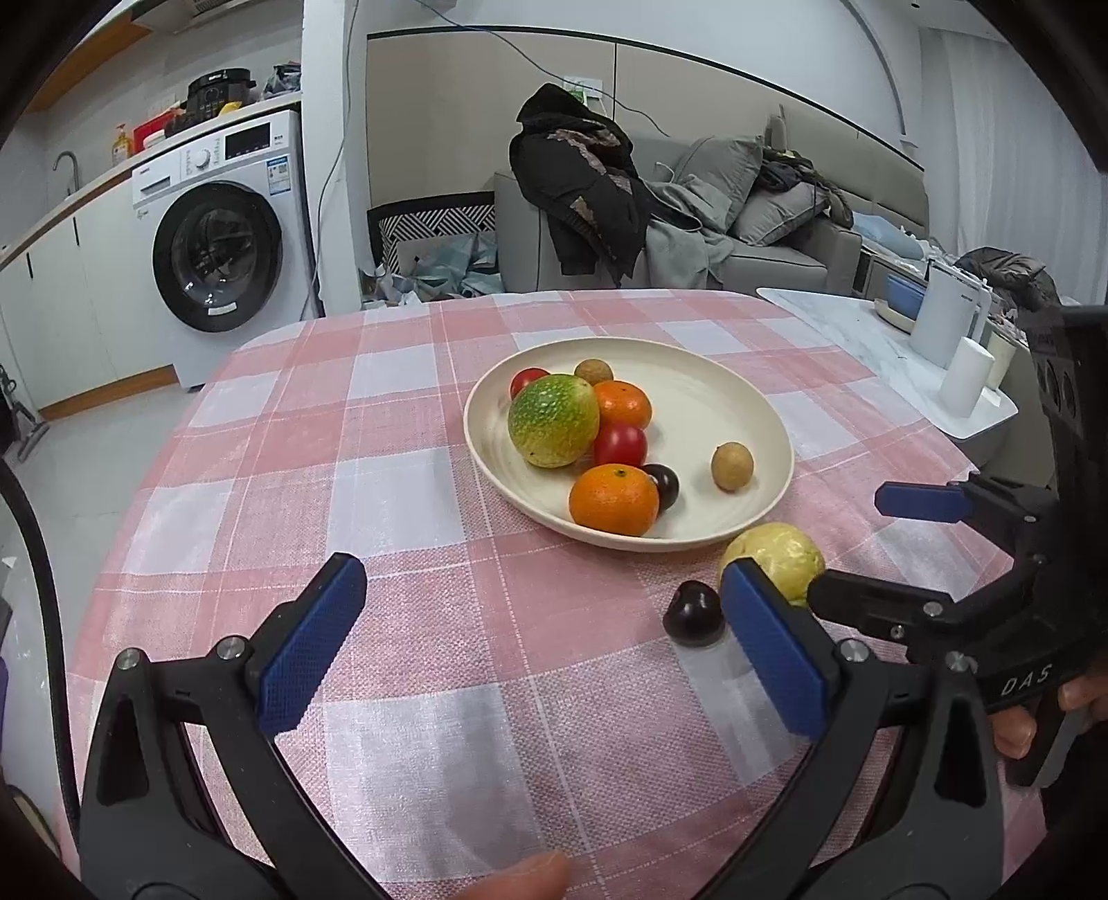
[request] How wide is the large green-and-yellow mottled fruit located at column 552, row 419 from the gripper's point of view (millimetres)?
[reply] 48 millimetres
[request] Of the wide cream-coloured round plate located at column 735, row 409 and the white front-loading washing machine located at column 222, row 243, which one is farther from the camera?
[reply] the white front-loading washing machine
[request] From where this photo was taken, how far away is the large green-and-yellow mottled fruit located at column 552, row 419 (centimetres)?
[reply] 20.9 centimetres
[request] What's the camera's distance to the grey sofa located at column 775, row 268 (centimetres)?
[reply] 120.0 centimetres
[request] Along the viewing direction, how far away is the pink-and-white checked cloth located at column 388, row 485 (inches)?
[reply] 9.0 inches
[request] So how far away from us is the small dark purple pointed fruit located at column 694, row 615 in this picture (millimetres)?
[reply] 148 millimetres
